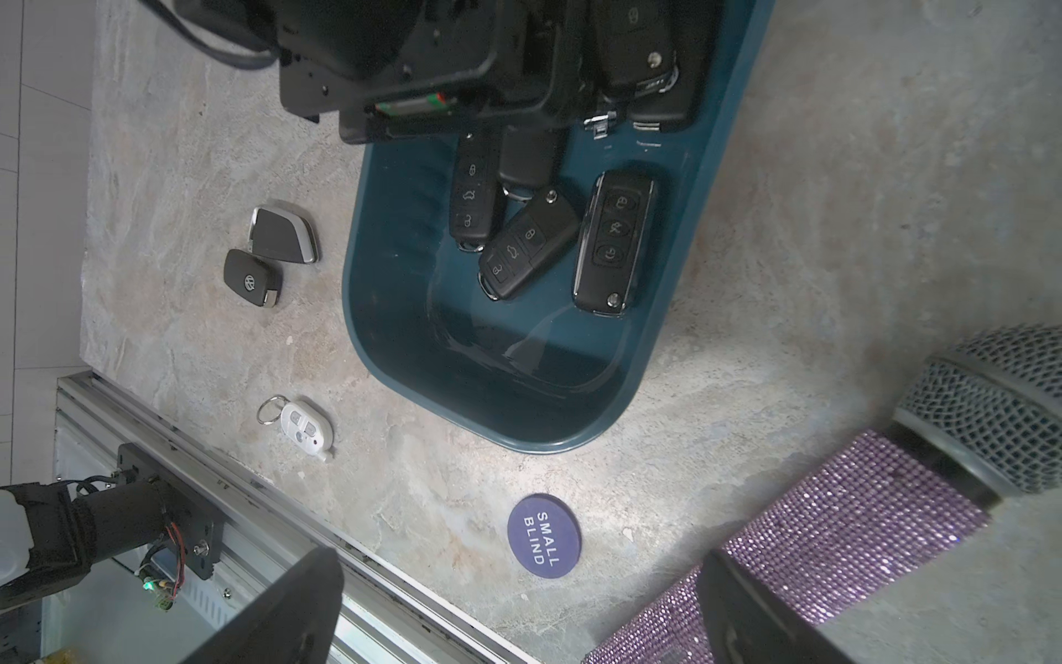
> Splitting the image down the middle, would the right piece hold less or more of the white remote than the left piece?
less
> Which way, right or left in the image, would the car key at (625,192) be shoved if the white remote were pushed straight into it?
right
